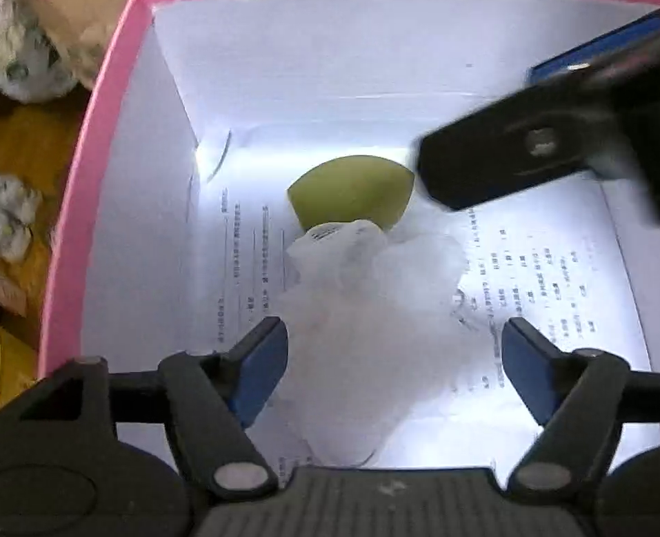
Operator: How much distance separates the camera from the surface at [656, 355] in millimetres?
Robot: About 186 millimetres
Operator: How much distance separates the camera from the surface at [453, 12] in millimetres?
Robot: About 161 millimetres
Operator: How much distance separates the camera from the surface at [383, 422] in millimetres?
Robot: About 187 millimetres
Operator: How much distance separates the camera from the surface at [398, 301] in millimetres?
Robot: About 174 millimetres
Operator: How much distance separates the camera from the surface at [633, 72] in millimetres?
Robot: About 57 millimetres
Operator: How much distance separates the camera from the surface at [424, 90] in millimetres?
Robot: About 200 millimetres
